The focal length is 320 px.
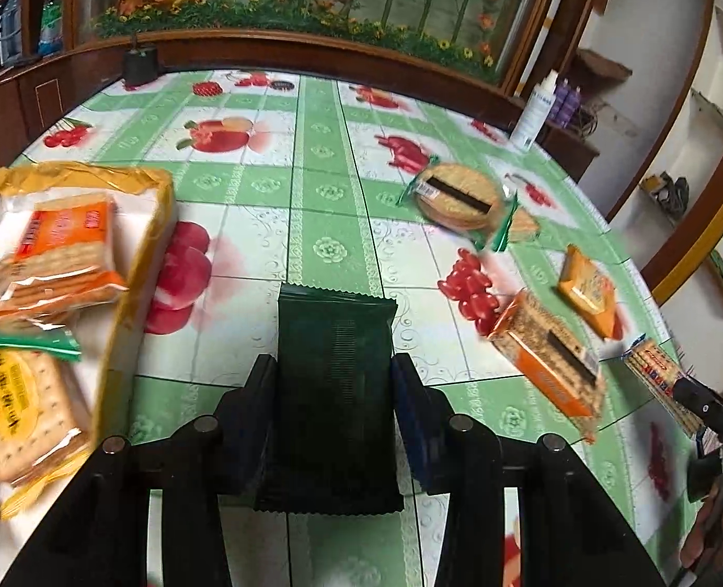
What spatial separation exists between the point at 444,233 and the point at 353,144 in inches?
5.80

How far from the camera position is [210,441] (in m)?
0.068

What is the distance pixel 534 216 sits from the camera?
1.131 feet

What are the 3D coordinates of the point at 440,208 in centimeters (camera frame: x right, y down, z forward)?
(6.3, -6.6, 24.5)

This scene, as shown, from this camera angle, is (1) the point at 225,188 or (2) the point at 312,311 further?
(1) the point at 225,188

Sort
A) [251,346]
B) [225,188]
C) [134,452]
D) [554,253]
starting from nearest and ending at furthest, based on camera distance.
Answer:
[134,452]
[251,346]
[225,188]
[554,253]

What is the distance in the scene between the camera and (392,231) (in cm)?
24.2

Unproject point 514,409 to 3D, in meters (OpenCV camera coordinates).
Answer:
(0.096, 0.072, 0.175)

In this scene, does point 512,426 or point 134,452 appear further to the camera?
point 512,426

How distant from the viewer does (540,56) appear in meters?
1.037

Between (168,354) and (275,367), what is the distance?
68 millimetres

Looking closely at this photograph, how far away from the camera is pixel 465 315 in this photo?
21.0 centimetres

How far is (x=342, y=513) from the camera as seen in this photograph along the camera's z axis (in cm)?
9.5

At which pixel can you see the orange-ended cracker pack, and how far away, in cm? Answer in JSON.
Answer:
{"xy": [547, 359], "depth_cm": 18.2}

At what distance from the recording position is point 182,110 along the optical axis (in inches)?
11.36

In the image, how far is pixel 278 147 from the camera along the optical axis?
277 mm

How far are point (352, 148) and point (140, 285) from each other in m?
0.257

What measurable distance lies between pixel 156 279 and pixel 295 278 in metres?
0.083
